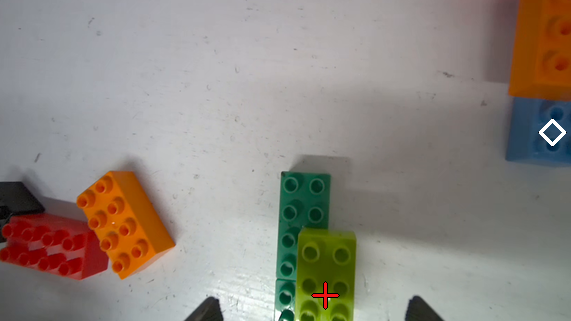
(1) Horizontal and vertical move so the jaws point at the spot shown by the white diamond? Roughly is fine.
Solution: right by 13 centimetres; up by 5 centimetres
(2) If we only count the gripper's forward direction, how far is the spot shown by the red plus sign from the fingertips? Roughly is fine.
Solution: 2 centimetres
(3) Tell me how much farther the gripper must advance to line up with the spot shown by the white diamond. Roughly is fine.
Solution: 7 centimetres
